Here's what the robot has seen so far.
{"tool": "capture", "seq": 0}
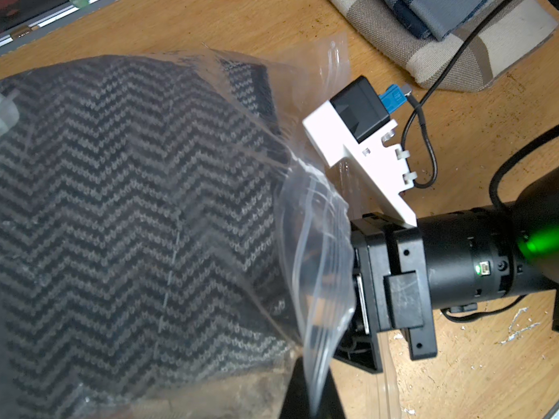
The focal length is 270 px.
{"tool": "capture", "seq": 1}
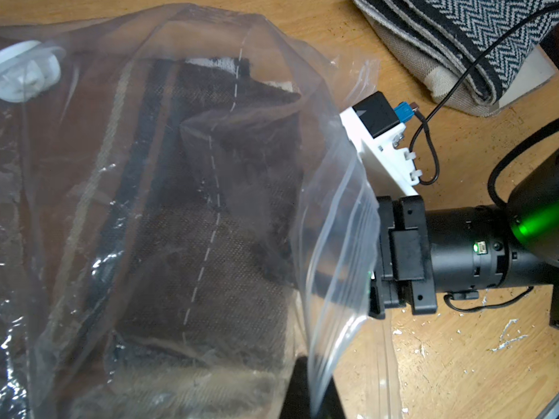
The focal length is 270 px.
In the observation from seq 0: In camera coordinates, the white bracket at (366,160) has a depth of 157 mm.
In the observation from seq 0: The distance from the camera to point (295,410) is 69 mm.
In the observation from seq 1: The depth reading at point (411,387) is 268 mm.
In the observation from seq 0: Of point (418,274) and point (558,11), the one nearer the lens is point (418,274).
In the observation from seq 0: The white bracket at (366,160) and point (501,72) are 340 mm apart.
